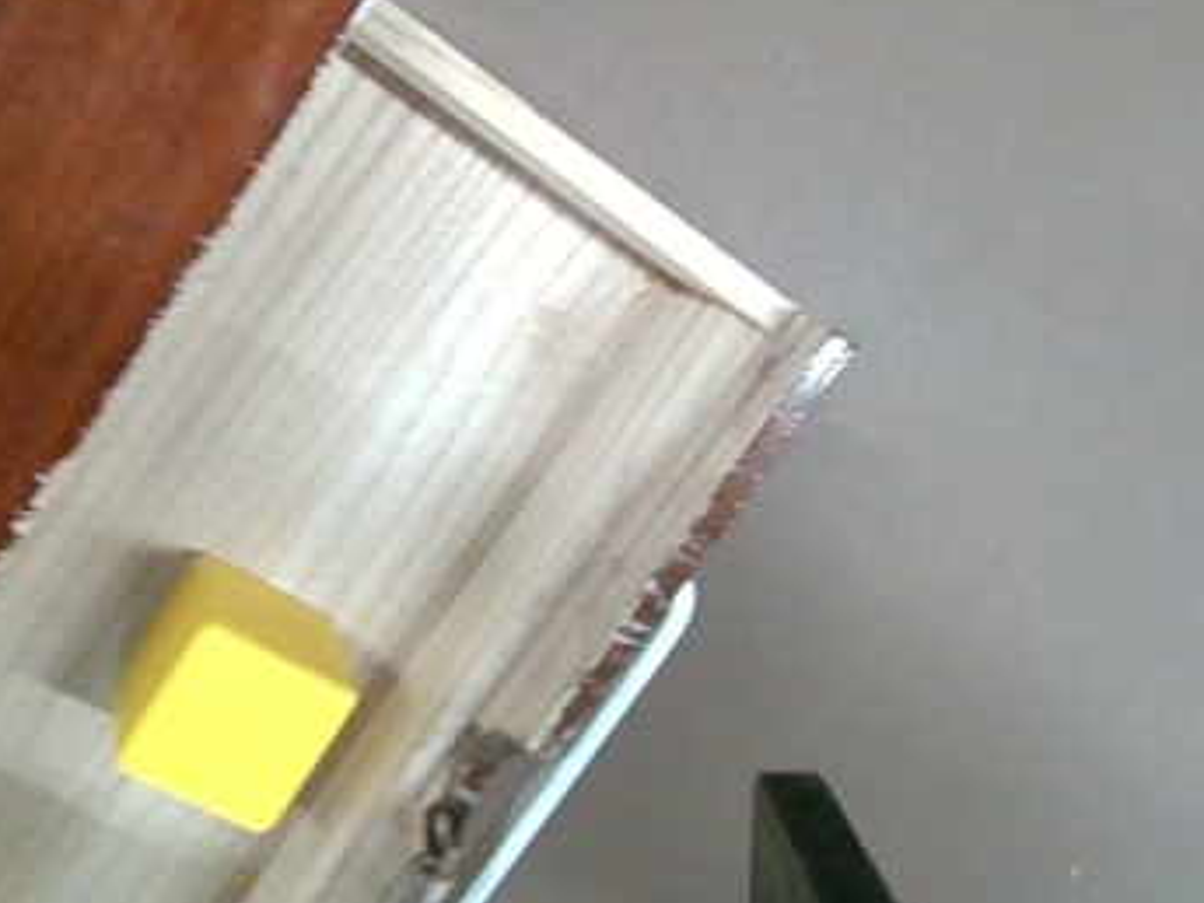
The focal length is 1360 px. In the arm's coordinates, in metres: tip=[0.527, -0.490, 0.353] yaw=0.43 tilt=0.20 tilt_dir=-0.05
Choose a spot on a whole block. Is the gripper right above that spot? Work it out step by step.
Whole block: at (243, 694)
Where the gripper would land: (253, 398)
Error right in the image ≈ -0.008 m
Error up in the image ≈ -0.071 m
Image right, in the arm's axes = (cos(yaw), sin(yaw)) = (cos(0.43), sin(0.43)) = (0.909, 0.417)
Image up, in the arm's axes = (-sin(yaw), cos(yaw)) = (-0.417, 0.909)
Move = error right × image right + error up × image up = -0.008 × (0.909, 0.417) + (-0.071) × (-0.417, 0.909) = (0.022, -0.068) m
New position = tip + move = (0.527, -0.490) + (0.022, -0.068) = (0.549, -0.558) m
Length of the move = √(0.022² + (-0.068)²) = 0.071 m
Lined up (within 0.02 m)? 0.071 ≥ 0.02, so no
